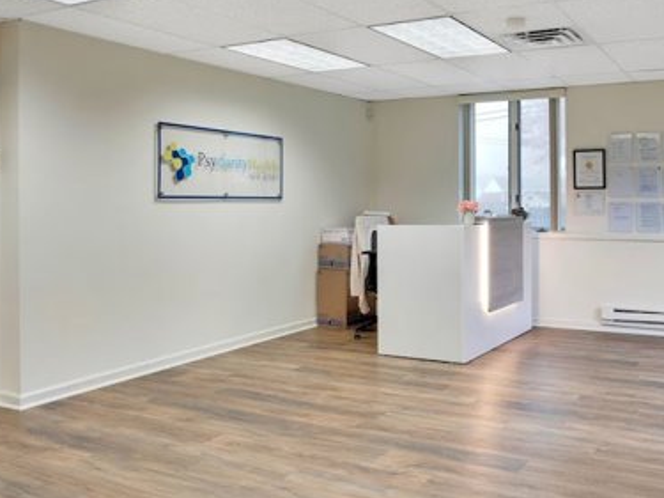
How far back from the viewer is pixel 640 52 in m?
5.18

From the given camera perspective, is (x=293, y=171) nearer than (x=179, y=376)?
No

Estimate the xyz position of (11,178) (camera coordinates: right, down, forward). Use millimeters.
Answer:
(-1936, -436, 4590)

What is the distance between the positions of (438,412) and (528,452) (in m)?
0.83

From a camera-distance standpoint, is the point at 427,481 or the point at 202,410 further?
the point at 202,410

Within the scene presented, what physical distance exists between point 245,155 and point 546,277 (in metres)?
3.15

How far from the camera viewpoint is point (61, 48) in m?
4.78

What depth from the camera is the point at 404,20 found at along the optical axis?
4414 millimetres

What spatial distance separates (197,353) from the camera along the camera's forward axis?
5894 mm

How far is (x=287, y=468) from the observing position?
3488 millimetres

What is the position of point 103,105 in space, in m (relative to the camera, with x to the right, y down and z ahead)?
(-1.55, -0.98, 5.08)

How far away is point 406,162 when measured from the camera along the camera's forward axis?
788cm

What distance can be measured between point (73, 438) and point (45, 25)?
2516 mm

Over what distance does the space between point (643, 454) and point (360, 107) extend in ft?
17.3

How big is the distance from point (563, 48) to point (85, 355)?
13.0 ft

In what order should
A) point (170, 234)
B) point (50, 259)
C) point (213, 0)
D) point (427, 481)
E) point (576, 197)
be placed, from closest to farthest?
point (427, 481) → point (213, 0) → point (50, 259) → point (170, 234) → point (576, 197)

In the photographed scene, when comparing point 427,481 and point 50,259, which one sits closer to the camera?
point 427,481

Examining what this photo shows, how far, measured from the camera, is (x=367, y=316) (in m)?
7.34

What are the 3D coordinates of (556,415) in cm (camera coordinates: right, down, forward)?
(132, 97, 413)

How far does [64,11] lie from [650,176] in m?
5.03

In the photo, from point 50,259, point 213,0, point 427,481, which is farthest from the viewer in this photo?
point 50,259

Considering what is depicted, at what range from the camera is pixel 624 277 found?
663cm

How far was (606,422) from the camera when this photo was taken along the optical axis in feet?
13.0
